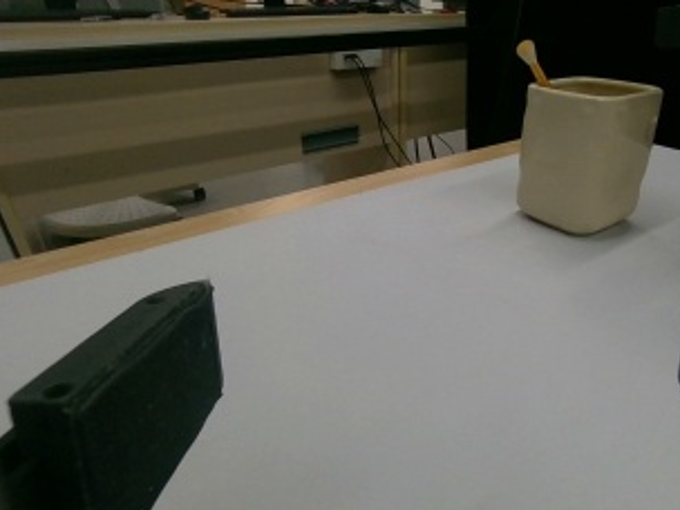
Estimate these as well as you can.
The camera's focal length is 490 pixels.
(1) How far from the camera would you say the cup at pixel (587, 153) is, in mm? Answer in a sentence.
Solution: The cup at pixel (587, 153) has a depth from the camera of 350mm.
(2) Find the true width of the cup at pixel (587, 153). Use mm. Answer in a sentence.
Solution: From the image, the width of the cup at pixel (587, 153) is estimated at 99mm.
